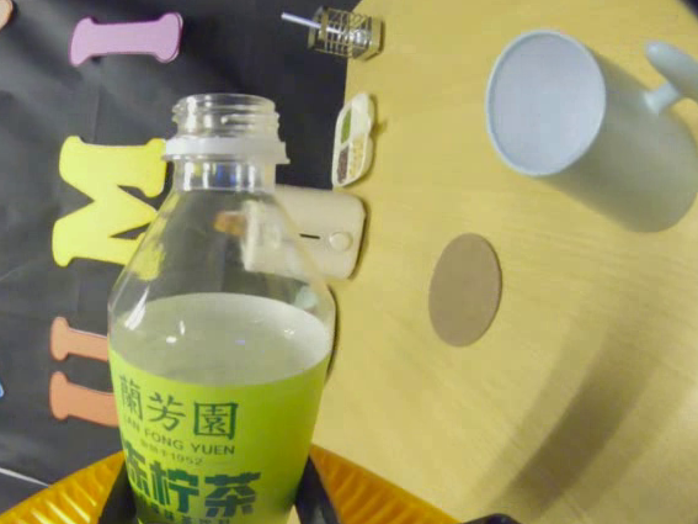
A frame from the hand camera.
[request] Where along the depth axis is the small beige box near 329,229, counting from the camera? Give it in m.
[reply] approximately 0.549 meters
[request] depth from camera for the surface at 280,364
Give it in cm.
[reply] approximately 8.6 centimeters
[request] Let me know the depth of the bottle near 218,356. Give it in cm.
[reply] approximately 7.9 centimeters
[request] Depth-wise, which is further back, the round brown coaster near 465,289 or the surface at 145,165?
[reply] the surface at 145,165
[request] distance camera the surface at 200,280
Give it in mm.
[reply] approximately 83 millimeters
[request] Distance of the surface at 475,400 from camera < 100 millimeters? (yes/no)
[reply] no
